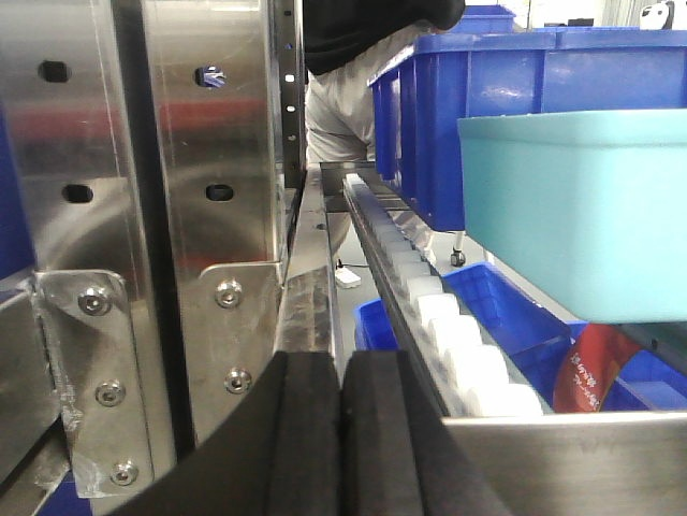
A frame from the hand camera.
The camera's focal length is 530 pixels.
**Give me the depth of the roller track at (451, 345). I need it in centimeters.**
I'd say 27.6 centimeters.

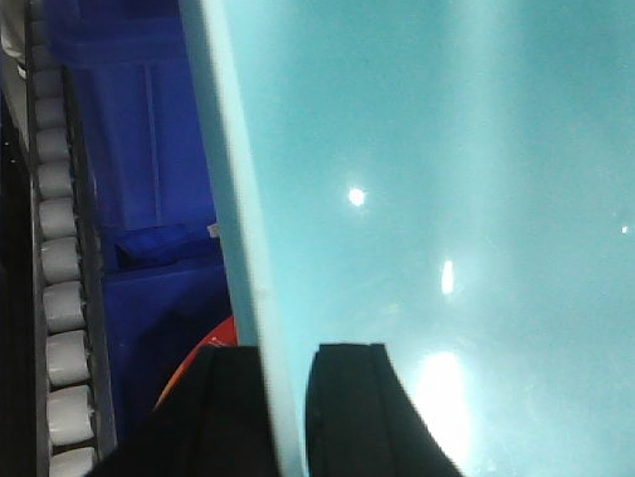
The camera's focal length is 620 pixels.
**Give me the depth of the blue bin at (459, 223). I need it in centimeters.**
I'd say 21.7 centimeters.

